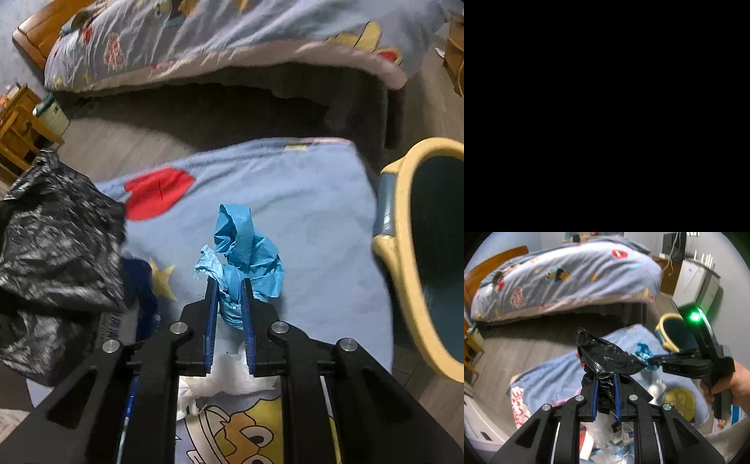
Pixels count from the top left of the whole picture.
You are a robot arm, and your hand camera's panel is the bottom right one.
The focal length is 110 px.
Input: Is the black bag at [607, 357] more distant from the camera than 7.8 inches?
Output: no
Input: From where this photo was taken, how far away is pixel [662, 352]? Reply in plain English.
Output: About 12.6 inches from the camera.
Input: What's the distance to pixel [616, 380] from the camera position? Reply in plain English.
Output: Close to 4.2 inches.
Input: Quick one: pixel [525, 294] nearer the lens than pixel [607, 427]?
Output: no
